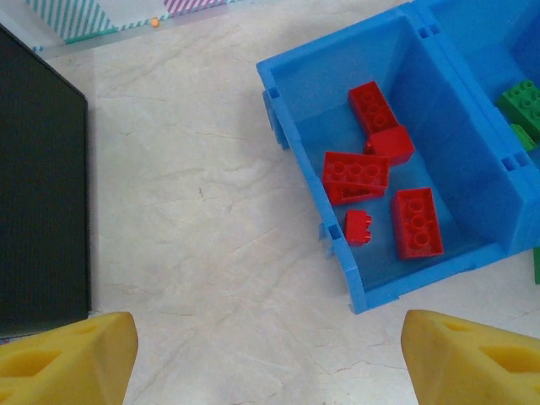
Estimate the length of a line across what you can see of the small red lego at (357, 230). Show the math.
Real size ≈ 3.5 cm
Edges: (357, 245), (358, 210)
Size in pixels = sqrt((358 - 357)^2 + (245 - 210)^2) = 35 px
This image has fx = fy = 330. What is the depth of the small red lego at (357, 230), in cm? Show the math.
Distance = focal length * real size / size in pixels = 330 * 3.5 / 35 = 33.0 cm
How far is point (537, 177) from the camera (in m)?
0.243
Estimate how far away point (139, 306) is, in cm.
37.5
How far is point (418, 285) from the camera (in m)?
0.291
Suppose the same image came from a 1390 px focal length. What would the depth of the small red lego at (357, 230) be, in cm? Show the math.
Distance = focal length * real size / size in pixels = 1390 * 3.5 / 35 = 139.0 cm
